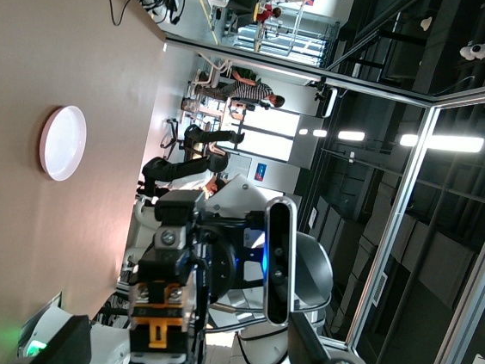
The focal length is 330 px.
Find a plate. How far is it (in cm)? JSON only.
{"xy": [64, 135], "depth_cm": 82.4}
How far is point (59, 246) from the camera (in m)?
0.96
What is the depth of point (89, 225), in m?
1.15
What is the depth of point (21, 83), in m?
0.64
